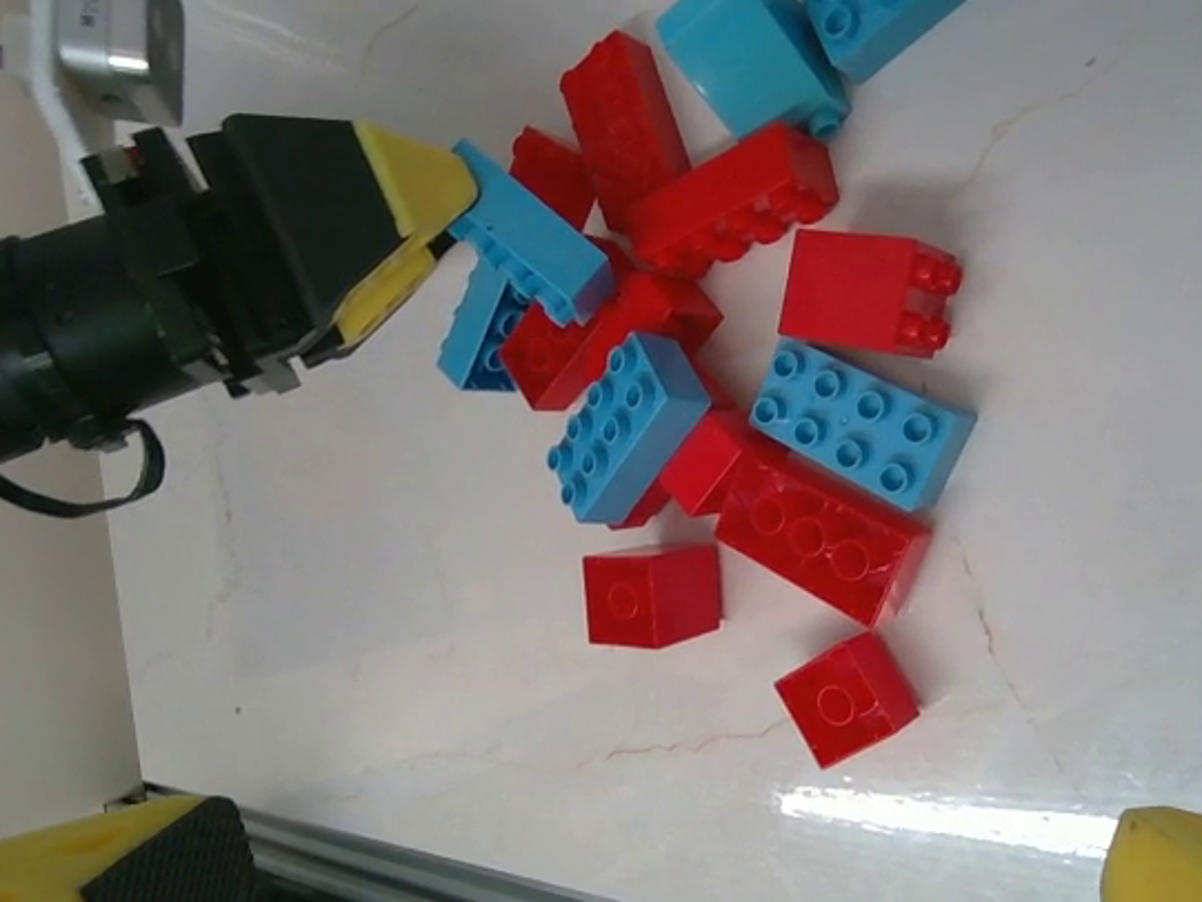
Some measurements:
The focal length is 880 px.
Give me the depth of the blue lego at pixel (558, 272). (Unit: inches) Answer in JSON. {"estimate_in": 11.7}
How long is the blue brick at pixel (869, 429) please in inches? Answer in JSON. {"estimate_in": 2.6}
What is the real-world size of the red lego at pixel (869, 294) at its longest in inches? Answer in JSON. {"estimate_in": 1.8}
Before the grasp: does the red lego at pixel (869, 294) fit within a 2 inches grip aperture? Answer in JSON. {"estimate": true}
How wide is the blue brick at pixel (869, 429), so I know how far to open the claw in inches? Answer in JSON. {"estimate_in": 1.2}
